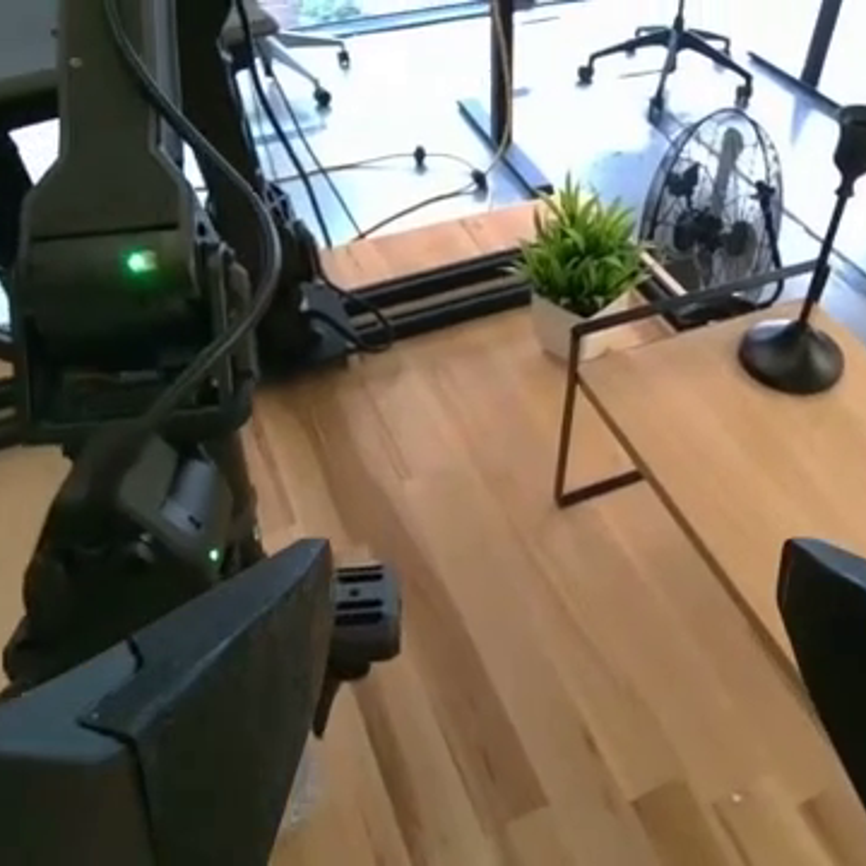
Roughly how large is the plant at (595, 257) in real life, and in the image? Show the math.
True size ≈ 10.2 cm
Opposite edges: (534, 226), (637, 279)
Size in pixels = √((637 - 534)² + (279 - 226)²) = 116 px
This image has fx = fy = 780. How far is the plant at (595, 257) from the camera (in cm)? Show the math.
Depth = focal length × true size / size in pixels = 780 × 10.2 / 116 = 68.6 cm
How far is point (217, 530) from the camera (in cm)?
27.9
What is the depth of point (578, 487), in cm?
64.1
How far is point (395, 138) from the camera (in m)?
2.88
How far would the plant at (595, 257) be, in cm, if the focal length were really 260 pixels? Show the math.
Depth = focal length × true size / size in pixels = 260 × 10.2 / 116 = 22.9 cm
